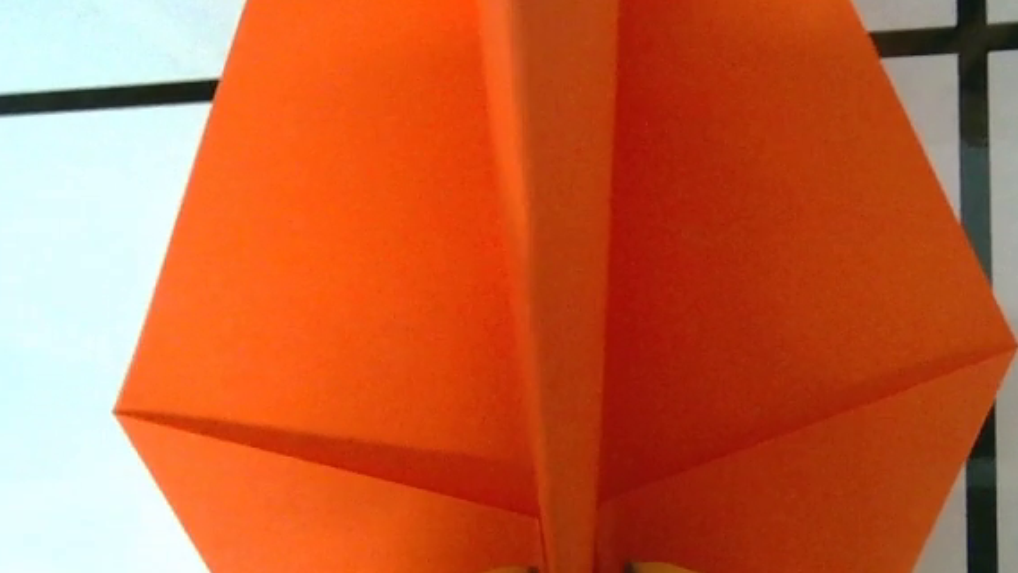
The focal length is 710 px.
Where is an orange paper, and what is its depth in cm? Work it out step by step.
Location: (652, 367)
Edge pixels: (196, 167), (975, 427)
Size in pixels = √((975 − 196)² + (427 − 167)²) = 821 px
Actual size ≈ 11.2 cm
Distance = focal length × actual size ÷ size in pixels = 710 × 11.2 ÷ 821 = 9.7 cm
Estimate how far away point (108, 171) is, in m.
0.12
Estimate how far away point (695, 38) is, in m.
0.10
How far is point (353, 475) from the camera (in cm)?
9.3
